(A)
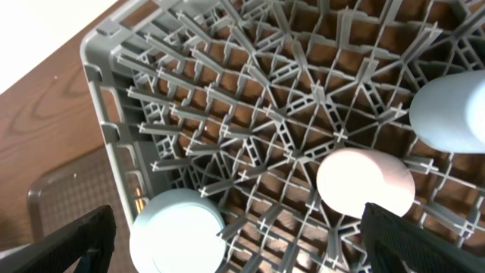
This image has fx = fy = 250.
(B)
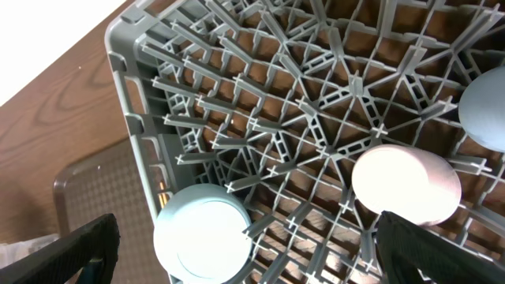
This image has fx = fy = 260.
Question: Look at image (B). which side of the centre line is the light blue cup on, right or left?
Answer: right

